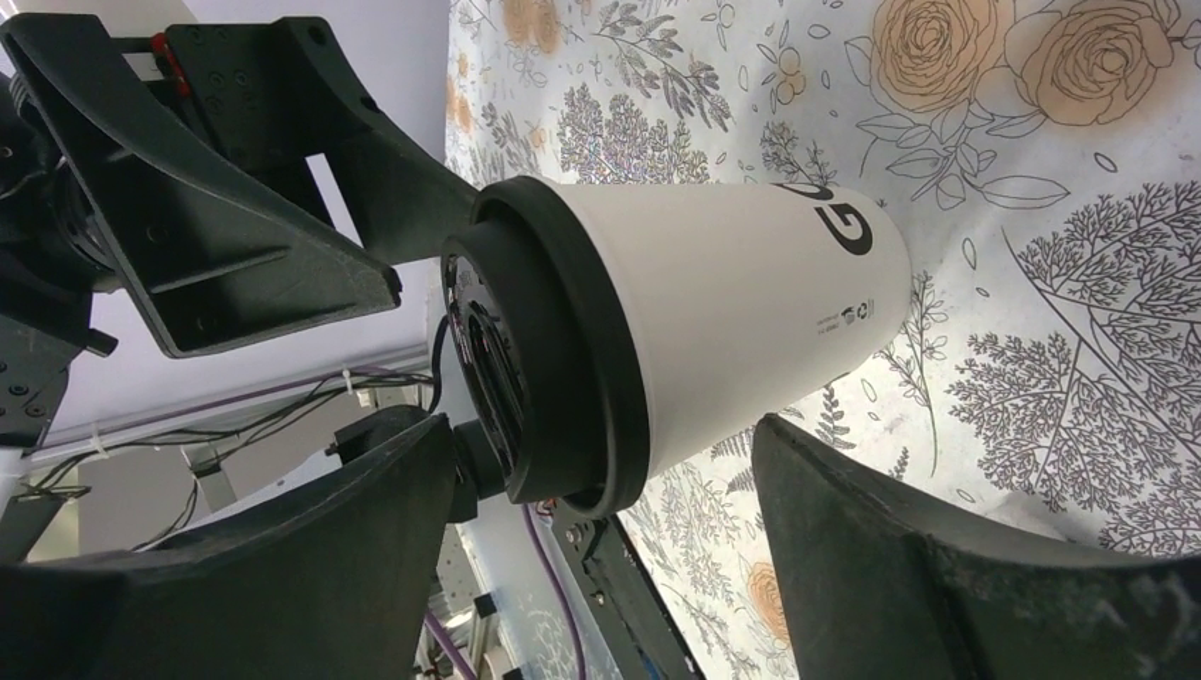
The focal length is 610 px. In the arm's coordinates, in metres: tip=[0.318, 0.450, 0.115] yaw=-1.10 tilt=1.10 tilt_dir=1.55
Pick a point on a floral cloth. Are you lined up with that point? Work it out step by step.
Floral cloth: at (999, 112)
Going straight down, the gripper lands at: (870, 337)
Gap right in the picture ≈ 0.017 m
Gap up in the picture ≈ 0.067 m
Picture right, in the arm's axes = (cos(yaw), sin(yaw)) = (cos(-1.10), sin(-1.10)) = (0.454, -0.891)
Picture up, in the arm's axes = (-sin(yaw), cos(yaw)) = (0.891, 0.454)
Move = gap right × picture right + gap up × picture up = 0.017 × (0.454, -0.891) + 0.067 × (0.891, 0.454) = (0.067, 0.015) m
Target = tip + move = (0.318, 0.450) + (0.067, 0.015) = (0.385, 0.465) m
Distance to move = √(0.067² + 0.015²) = 0.069 m
Lined up (within 0.02 m)? 0.069 ≥ 0.02, so no
